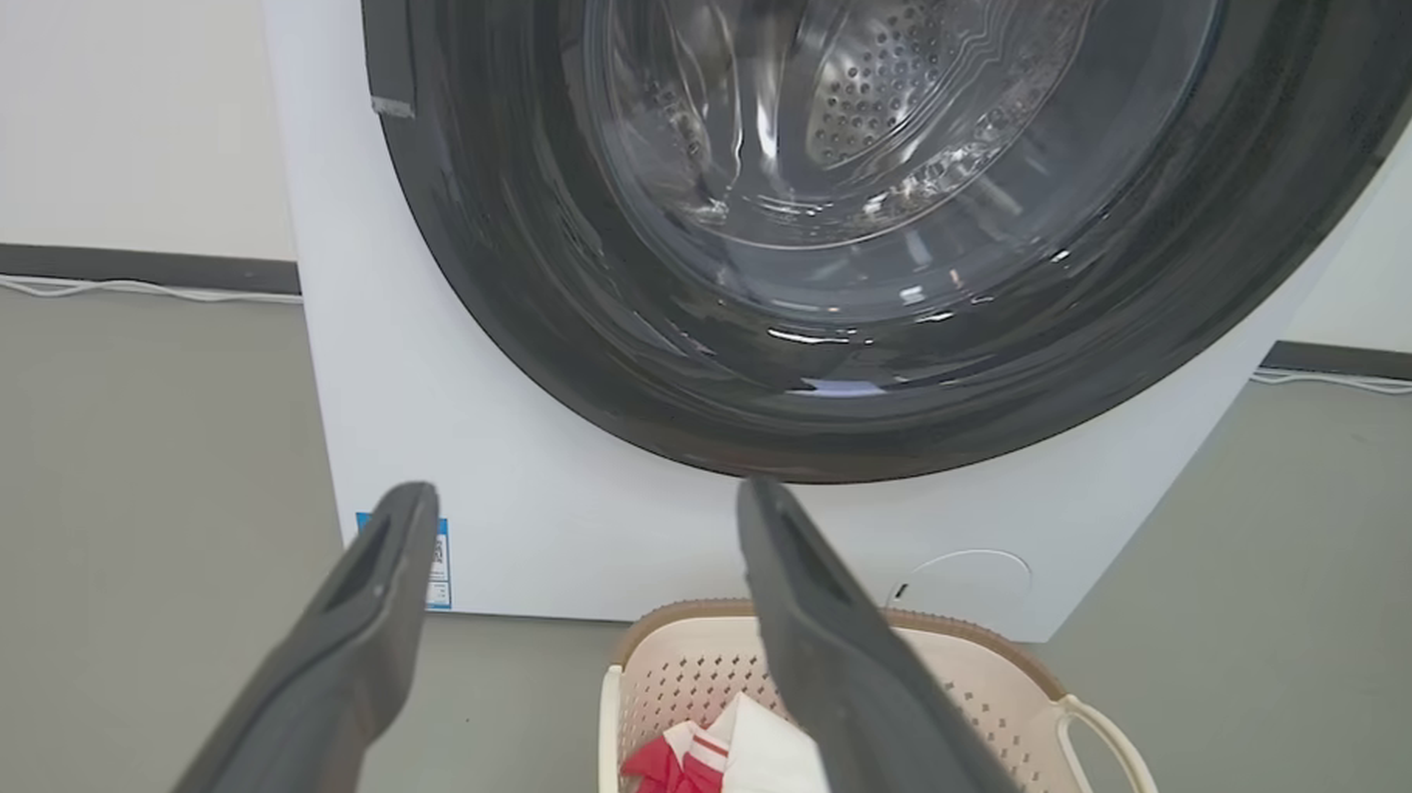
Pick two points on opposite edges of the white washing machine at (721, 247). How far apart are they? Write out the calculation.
Real size ≈ 56.7 cm
Edge pixels: (299, 247), (1330, 247)
Size in the image = 1330 - 299 = 1031 px
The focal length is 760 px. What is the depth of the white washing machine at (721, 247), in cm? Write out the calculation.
Depth = focal length × real size / size in the image = 760 × 56.7 / 1031 = 41.8 cm
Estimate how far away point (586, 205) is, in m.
0.42
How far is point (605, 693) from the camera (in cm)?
44.7
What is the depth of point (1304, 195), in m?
0.38
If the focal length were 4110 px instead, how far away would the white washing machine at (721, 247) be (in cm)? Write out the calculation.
Depth = focal length × real size / size in the image = 4110 × 56.7 / 1031 = 226.0 cm
